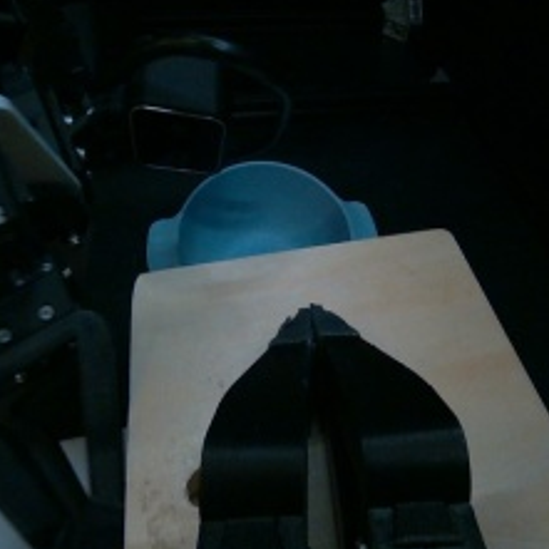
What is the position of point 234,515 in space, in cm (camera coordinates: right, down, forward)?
(-0.7, 3.3, 7.1)

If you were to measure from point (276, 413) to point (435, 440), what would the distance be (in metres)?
0.031

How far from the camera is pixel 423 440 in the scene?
7.2 cm

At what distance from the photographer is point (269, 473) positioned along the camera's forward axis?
0.233 ft

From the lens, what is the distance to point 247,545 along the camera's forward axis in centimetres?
6.9

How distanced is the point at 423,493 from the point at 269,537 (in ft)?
0.095

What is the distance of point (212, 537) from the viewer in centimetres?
7.0

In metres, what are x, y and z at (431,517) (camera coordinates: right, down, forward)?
(0.029, 0.034, 0.069)

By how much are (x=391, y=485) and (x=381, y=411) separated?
1.2 centimetres

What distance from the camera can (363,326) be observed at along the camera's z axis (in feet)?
0.524

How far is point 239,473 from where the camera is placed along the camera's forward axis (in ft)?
0.233

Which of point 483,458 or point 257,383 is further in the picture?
point 483,458

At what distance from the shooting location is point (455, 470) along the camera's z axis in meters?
0.069

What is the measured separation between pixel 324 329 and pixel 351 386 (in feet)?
0.097

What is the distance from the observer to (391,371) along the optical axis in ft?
0.304

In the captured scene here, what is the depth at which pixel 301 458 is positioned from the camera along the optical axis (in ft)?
0.235

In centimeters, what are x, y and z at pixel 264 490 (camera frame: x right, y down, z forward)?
(-0.2, 3.0, 7.1)

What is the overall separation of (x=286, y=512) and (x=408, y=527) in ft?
0.073

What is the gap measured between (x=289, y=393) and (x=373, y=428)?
0.80 inches
